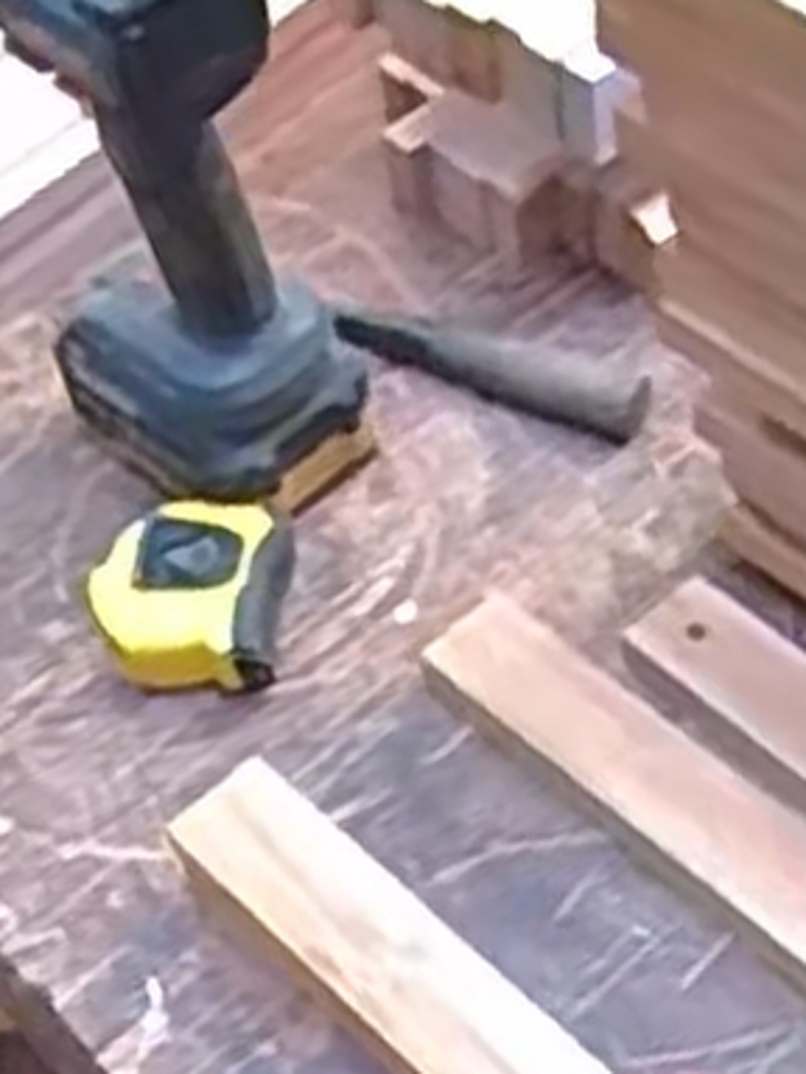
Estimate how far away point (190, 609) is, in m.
0.725
